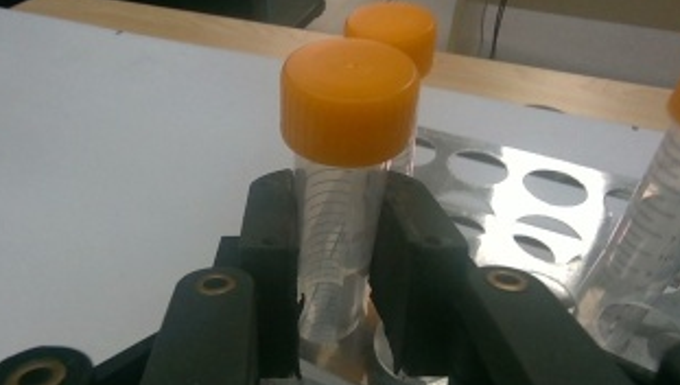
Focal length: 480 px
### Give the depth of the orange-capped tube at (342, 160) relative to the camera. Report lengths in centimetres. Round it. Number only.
6

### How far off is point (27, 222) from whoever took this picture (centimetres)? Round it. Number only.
23

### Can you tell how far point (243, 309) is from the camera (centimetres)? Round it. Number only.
7

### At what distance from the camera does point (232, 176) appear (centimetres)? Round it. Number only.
26

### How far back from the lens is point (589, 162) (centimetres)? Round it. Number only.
28

